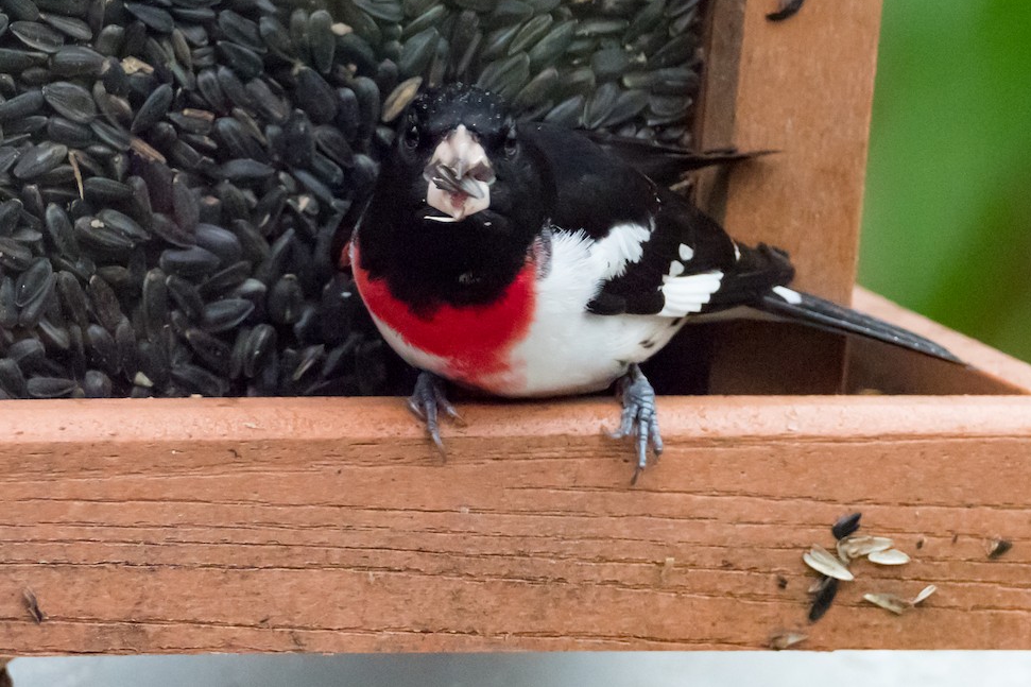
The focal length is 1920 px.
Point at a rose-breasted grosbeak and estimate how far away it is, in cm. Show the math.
Position in the image: (549, 262)
Edge pixels: (361, 217), (947, 355)
Span in the image = √((947 - 361)² + (355 - 217)²) = 602 px
Physical span ≈ 12.5 cm
Distance from the camera = focal length · physical span / span in the image = 1920 · 12.5 / 602 = 39.9 cm
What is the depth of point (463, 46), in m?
0.438
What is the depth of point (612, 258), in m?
0.407
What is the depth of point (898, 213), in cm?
53.3
